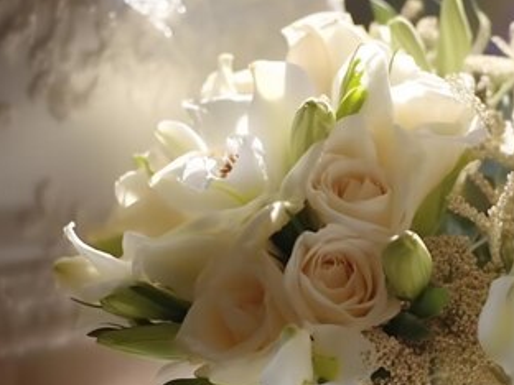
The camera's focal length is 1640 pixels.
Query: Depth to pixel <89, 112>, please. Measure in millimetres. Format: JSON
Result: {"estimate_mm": 905}
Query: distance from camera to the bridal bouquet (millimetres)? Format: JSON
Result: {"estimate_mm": 664}
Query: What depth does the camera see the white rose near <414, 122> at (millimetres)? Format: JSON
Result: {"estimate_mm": 692}
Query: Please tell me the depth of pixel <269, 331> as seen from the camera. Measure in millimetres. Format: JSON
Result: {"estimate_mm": 663}
